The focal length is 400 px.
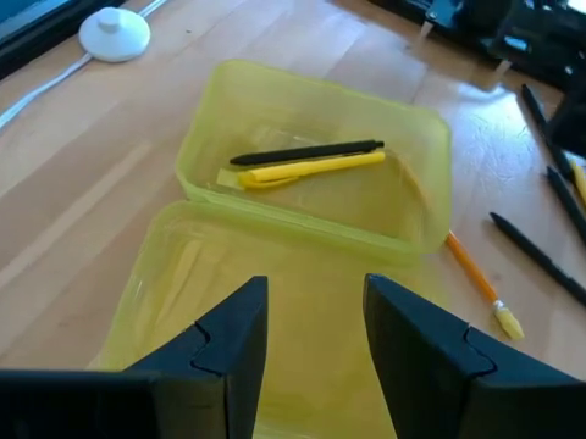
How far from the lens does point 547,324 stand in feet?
1.108

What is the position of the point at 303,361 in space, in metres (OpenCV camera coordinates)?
(0.007, 0.100, 0.278)

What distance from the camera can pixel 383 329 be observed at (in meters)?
0.088

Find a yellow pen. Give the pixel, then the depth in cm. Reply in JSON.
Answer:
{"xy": [307, 164], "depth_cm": 35.1}

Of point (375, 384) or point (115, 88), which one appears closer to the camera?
point (375, 384)

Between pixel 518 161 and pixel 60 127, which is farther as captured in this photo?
pixel 518 161

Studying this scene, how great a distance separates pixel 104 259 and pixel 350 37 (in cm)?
39.7

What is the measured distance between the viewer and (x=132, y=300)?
0.274 meters

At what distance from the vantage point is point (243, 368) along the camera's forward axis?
0.241ft

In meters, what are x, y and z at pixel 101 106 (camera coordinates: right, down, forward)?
(-0.180, -0.106, 0.360)

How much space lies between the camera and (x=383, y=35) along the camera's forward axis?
51.5 centimetres

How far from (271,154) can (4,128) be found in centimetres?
23.4

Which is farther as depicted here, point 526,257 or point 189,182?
point 526,257

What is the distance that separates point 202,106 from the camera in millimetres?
354

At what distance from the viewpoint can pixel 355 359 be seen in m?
0.288

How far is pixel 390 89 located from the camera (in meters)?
0.460

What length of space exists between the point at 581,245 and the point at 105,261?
0.427 m

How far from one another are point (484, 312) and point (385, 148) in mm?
172
